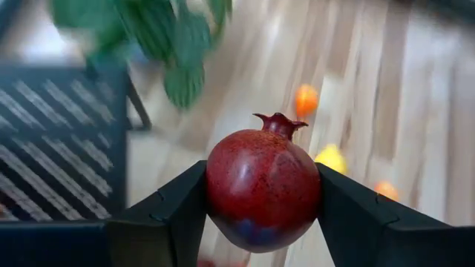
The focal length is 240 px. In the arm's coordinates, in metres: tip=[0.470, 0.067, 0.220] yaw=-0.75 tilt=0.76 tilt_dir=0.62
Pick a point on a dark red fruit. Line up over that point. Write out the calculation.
Dark red fruit: at (264, 185)
Going straight down, the gripper lands at: (261, 177)
Offset right in the picture ≈ -0.008 m
Offset up in the picture ≈ -0.009 m
Picture right, in the arm's axes = (cos(yaw), sin(yaw)) = (cos(-0.75), sin(-0.75)) = (0.732, -0.682)
Picture up, in the arm's axes = (-sin(yaw), cos(yaw)) = (0.682, 0.732)
Move = offset right × picture right + offset up × picture up = -0.008 × (0.732, -0.682) + (-0.009) × (0.682, 0.732) = (-0.012, -0.001) m
Target = tip + move = (0.470, 0.067) + (-0.012, -0.001) = (0.458, 0.066) m
Distance to move = √((-0.012)² + (-0.001)²) = 0.012 m
Lined up to begin with (within 0.02 m)? 0.012 < 0.02, so yes
